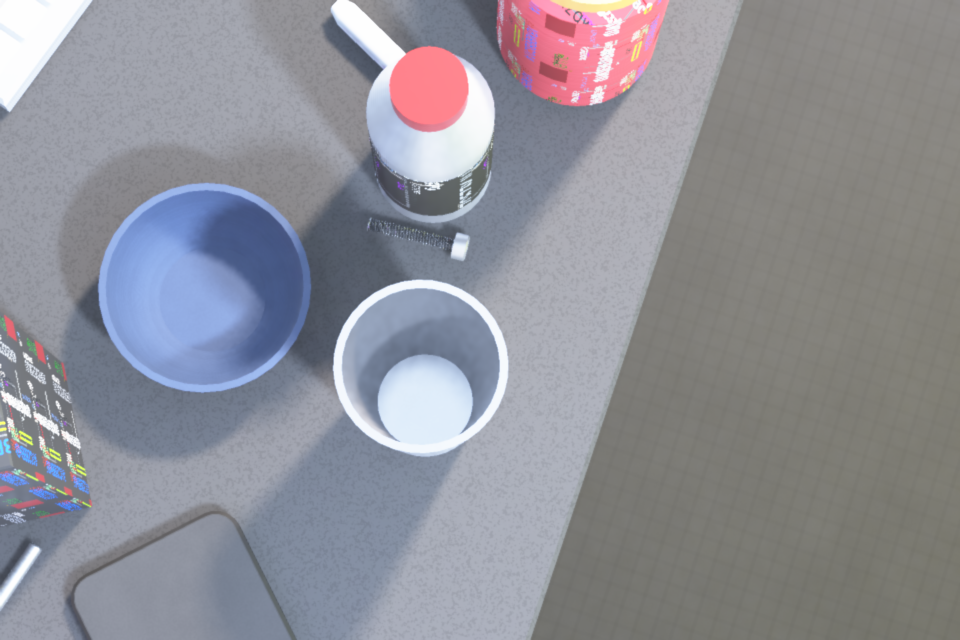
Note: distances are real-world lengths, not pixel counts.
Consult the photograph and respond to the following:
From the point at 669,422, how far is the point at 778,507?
10.1 cm

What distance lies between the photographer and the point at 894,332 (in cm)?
173.2

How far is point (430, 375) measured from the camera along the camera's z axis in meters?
0.992

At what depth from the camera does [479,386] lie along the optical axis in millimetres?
960

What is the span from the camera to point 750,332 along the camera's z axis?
1.731 meters

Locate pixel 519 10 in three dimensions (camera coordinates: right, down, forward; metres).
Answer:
(0.015, -0.121, 0.914)

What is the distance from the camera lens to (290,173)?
1.010 meters

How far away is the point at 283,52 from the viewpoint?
1018 millimetres

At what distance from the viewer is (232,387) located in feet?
3.150

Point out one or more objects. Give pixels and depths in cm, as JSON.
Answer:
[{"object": "plug", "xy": [366, 33], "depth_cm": 100.7}, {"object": "cup", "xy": [420, 367], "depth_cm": 99.3}]

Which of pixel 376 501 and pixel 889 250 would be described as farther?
pixel 889 250

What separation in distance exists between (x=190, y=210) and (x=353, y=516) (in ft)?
0.481

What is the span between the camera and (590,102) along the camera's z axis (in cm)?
100.5

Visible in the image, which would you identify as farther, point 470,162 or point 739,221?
point 739,221

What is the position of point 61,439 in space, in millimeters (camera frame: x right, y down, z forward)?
(-169, 48, 940)

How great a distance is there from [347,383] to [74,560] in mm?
168

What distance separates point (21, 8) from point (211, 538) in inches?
9.54
